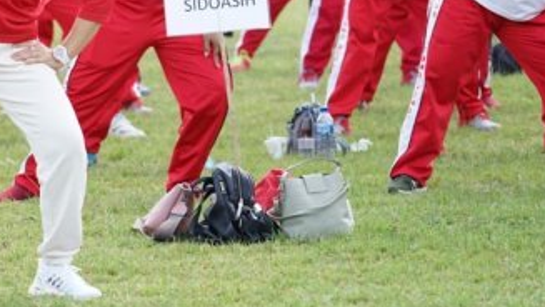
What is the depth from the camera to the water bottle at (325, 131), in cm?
2198.8
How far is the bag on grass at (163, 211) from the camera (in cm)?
1739.8
